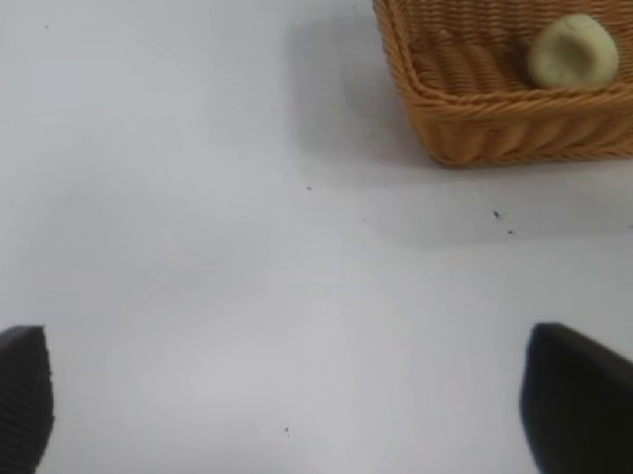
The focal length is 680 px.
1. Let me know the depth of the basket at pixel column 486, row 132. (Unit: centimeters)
I'd say 39.5 cm.
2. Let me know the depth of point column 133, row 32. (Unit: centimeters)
I'd say 54.1 cm.
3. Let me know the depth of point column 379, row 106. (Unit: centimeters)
I'd say 48.4 cm.
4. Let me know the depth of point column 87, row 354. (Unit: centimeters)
I'd say 36.4 cm.
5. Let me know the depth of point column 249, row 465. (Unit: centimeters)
I'd say 32.9 cm.
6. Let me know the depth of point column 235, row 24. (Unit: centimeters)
I'd say 54.6 cm.
